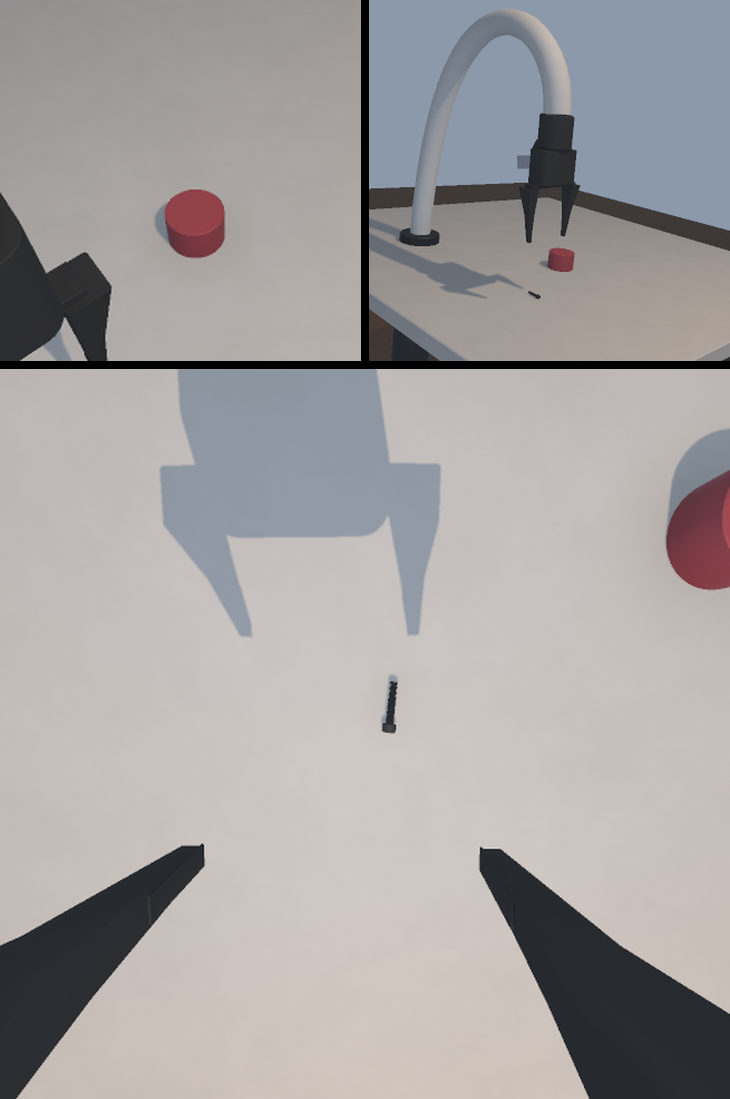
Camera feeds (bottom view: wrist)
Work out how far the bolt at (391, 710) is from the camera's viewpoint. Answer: 0.224 metres.
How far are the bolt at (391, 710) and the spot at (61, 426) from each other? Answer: 0.221 metres.
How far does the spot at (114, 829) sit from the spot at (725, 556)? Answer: 0.347 metres.
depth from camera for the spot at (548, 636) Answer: 0.223 metres.
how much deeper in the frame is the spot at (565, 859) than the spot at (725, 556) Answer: 0.056 metres.
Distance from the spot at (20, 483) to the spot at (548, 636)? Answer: 0.289 metres.
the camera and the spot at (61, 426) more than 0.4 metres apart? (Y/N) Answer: N.
